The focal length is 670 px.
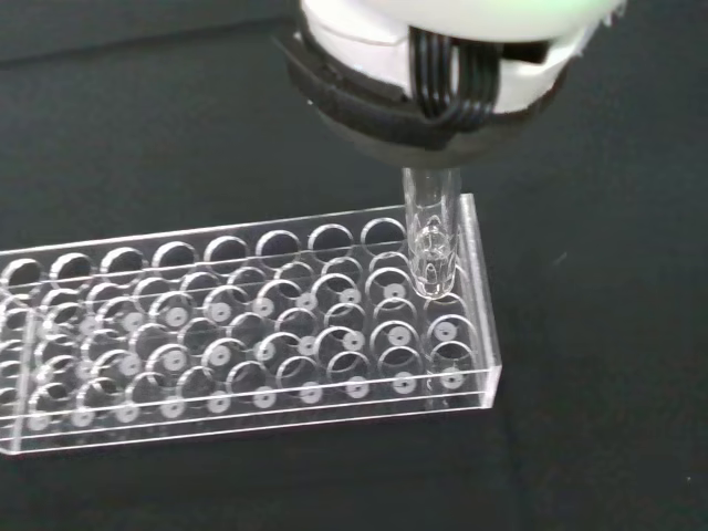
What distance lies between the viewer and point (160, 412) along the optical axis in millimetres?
351

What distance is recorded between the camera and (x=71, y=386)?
1.173 ft

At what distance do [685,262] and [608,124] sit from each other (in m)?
0.093

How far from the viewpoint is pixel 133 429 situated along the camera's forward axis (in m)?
0.352

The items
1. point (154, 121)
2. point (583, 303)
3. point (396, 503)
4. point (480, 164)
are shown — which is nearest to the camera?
point (396, 503)

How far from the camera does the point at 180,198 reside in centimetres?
40.9

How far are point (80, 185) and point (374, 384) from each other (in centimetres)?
22.5

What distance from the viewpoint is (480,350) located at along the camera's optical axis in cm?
28.2

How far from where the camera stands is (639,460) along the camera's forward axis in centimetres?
32.0

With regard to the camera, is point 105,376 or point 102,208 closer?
point 105,376

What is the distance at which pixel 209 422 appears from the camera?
34.9 centimetres

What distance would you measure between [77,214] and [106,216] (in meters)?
0.019

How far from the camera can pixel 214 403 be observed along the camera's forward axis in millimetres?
350

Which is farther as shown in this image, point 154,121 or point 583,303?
point 154,121

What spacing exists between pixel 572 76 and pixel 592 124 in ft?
0.118

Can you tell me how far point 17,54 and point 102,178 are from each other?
13.2 centimetres

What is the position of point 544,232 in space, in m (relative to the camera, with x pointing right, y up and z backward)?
(0.103, 0.019, -0.372)

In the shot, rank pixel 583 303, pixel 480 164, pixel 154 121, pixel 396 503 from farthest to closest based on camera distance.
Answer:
pixel 154 121 > pixel 480 164 > pixel 583 303 > pixel 396 503

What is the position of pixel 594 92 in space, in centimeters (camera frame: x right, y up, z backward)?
(14.2, 10.4, -40.6)

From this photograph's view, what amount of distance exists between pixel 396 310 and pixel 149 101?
0.222 meters

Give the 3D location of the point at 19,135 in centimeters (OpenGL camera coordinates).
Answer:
(-21.9, 8.5, -44.3)

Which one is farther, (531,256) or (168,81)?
(168,81)

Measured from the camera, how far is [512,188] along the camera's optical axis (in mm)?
386
